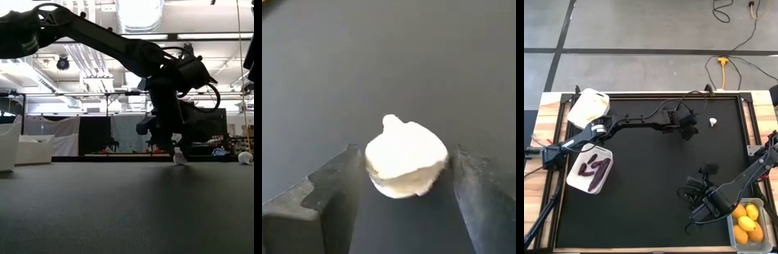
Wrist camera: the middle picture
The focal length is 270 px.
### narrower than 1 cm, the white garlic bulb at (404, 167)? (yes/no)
no

